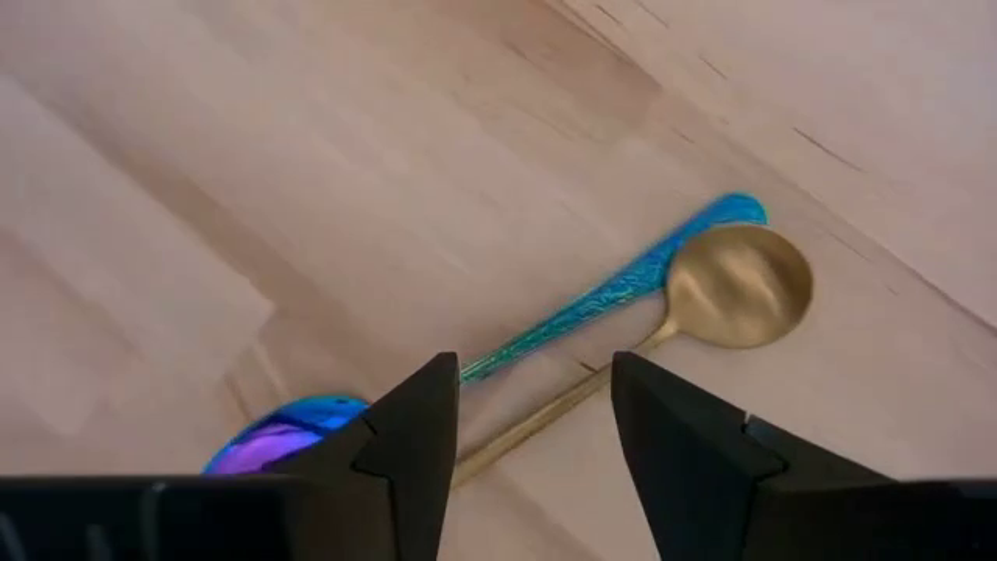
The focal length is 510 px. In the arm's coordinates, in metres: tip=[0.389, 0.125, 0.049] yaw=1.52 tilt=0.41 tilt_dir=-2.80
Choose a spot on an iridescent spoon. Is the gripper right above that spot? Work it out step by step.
Iridescent spoon: at (514, 343)
Where the gripper would land: (556, 343)
Gap right in the picture ≈ -0.014 m
Gap up in the picture ≈ 0.000 m
Picture right, in the arm's axes = (cos(yaw), sin(yaw)) = (cos(1.52), sin(1.52)) = (0.051, 0.999)
Picture up, in the arm's axes = (-sin(yaw), cos(yaw)) = (-0.999, 0.051)
Move = gap right × picture right + gap up × picture up = -0.014 × (0.051, 0.999) + 0.000 × (-0.999, 0.051) = (-0.001, -0.014) m
Goal = tip + move = (0.389, 0.125) + (-0.001, -0.014) = (0.388, 0.111) m
Distance to move = √((-0.001)² + (-0.014)²) = 0.014 m
Lined up (within 0.02 m)? 0.014 < 0.02, so yes
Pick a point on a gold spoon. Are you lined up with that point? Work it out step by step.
Gold spoon: at (737, 292)
Where the gripper would land: (556, 343)
Gap right in the picture ≈ 0.057 m
Gap up in the picture ≈ 0.017 m
Picture right, in the arm's axes = (cos(yaw), sin(yaw)) = (cos(1.52), sin(1.52)) = (0.051, 0.999)
Picture up, in the arm's axes = (-sin(yaw), cos(yaw)) = (-0.999, 0.051)
Move = gap right × picture right + gap up × picture up = 0.057 × (0.051, 0.999) + 0.017 × (-0.999, 0.051) = (-0.014, 0.058) m
Goal = tip + move = (0.389, 0.125) + (-0.014, 0.058) = (0.375, 0.183) m
Distance to move = √((-0.014)² + 0.058²) = 0.060 m
Lined up (within 0.02 m)? 0.060 ≥ 0.02, so no
